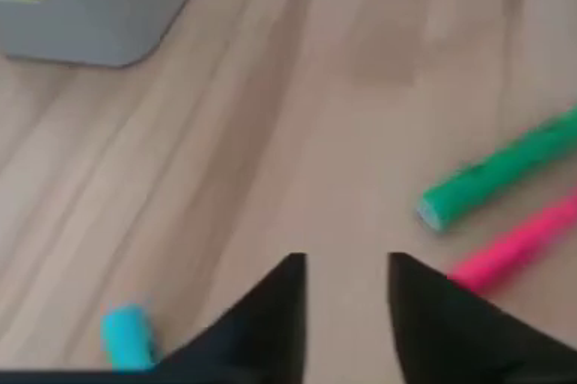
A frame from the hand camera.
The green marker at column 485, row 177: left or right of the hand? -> right
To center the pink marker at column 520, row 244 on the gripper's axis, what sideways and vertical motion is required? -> right: 3.0 inches and down: 1.2 inches
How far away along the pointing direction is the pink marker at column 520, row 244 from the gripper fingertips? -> 3.2 inches
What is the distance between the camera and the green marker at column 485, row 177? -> 8.2 inches
